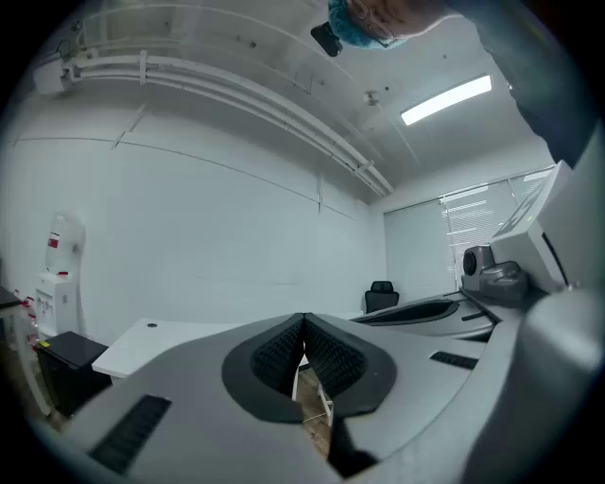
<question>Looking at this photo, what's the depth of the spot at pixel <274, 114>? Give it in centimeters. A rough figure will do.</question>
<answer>121 centimeters</answer>
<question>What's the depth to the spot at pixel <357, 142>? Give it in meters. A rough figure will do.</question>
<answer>2.26 meters</answer>
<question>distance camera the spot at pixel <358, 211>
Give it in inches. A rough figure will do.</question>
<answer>97 inches</answer>
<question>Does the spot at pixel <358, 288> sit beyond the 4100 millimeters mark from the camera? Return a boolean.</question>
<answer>False</answer>
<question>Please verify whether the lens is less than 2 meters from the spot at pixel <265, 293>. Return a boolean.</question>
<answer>True</answer>
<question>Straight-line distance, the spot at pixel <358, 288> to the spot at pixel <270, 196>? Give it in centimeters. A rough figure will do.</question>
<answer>185 centimeters</answer>
